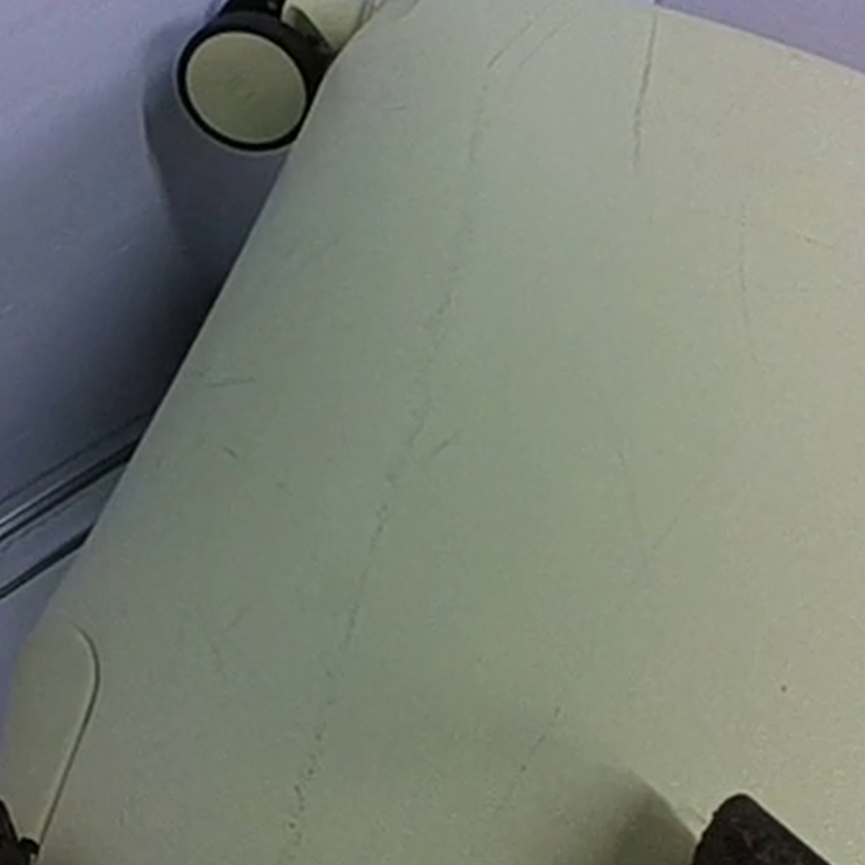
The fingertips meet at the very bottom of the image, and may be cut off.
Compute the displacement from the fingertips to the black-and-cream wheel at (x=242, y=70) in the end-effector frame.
left by 4.3 centimeters, up by 7.0 centimeters and forward by 24.6 centimeters
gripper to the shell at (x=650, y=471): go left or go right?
right
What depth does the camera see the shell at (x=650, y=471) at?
13.8 centimeters
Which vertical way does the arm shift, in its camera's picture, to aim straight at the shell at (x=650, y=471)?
up
